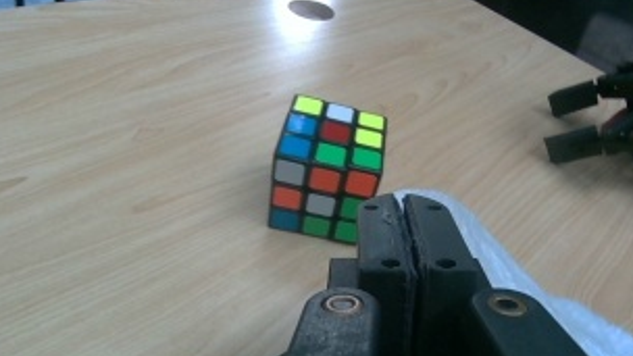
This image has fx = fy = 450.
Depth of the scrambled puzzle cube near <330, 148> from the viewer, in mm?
235mm
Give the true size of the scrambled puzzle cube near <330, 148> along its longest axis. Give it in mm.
75mm
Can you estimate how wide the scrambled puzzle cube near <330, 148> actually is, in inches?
2.1in
